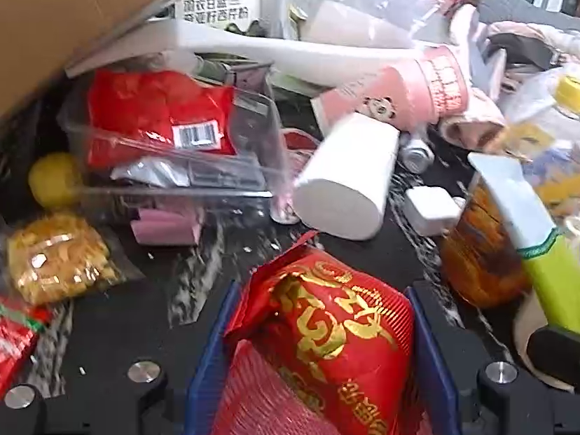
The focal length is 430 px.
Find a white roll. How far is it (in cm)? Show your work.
Location: (347, 174)
Opposite edges: (305, 167), (388, 184)
Size in pixels = sqrt((388 - 305)^2 + (184 - 167)^2) = 85 px
Real size: about 7.7 cm
Distance from the camera = focal length * real size / size in pixels = 430 * 7.7 / 85 = 39.0 cm
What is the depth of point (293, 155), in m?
0.465
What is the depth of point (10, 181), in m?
0.373
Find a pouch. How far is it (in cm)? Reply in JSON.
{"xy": [543, 259], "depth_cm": 13.6}
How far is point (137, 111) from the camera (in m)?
0.360
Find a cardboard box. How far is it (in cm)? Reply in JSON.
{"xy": [52, 7], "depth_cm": 23.2}
